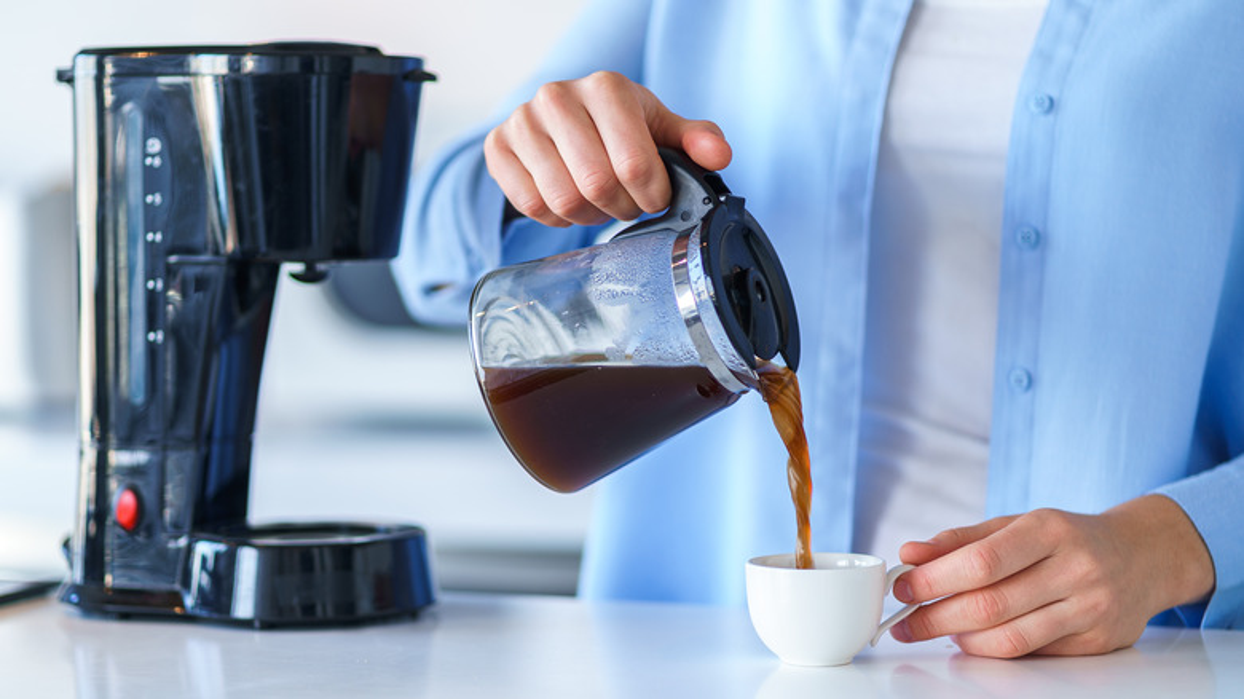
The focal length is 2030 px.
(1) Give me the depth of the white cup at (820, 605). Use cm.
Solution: 95.4
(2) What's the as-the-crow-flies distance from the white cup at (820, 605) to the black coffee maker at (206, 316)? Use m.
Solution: 0.372
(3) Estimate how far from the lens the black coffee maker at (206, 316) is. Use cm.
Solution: 109.1
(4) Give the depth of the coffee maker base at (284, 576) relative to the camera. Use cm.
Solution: 106.3
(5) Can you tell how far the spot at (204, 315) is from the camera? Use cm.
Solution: 109.1
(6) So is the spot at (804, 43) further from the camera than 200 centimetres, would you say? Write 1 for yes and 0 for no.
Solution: 0
